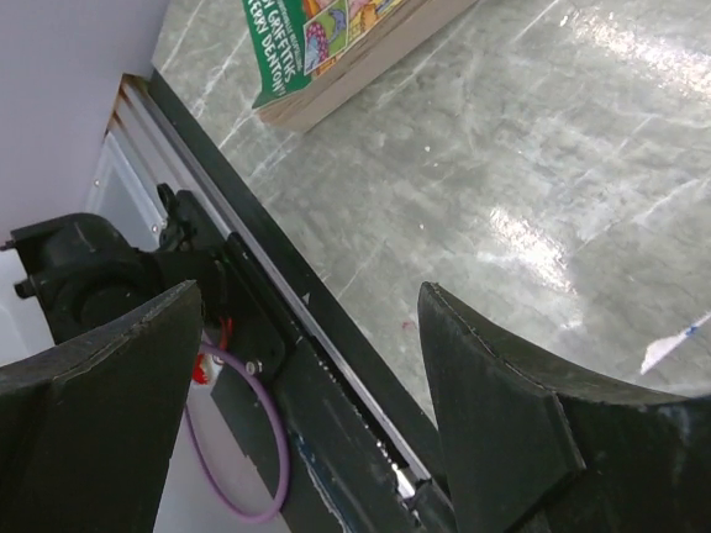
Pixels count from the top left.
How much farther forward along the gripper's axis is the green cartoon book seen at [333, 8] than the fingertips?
Roughly 211 mm

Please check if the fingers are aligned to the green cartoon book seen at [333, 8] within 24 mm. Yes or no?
Yes

